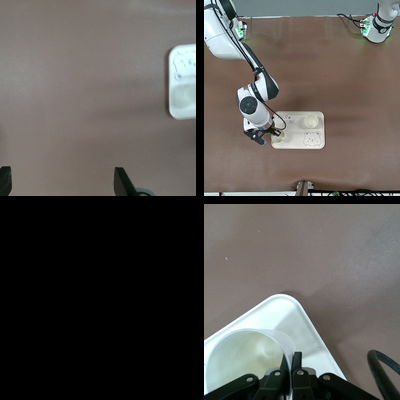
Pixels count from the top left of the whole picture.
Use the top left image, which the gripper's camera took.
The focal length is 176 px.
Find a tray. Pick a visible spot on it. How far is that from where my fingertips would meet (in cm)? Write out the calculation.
Where the fingertips would meet: pixel (62, 176), depth ≈ 16.4 cm
Tray: pixel (194, 81), depth ≈ 54.2 cm
Forward = object depth - fingertip depth = 54.2 - 16.4 = 37.8 cm
Right of the fingertips ≈ 38.6 cm
Down from the fingertips ≈ -15.2 cm
Total distance = sqrt(forward^2 + right^2 + down^2) = sqrt(37.8^2 + 38.6^2 + (-15.2)^2) = 56.1 cm
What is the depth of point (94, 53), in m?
0.527
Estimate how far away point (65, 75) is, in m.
0.536
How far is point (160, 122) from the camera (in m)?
0.564
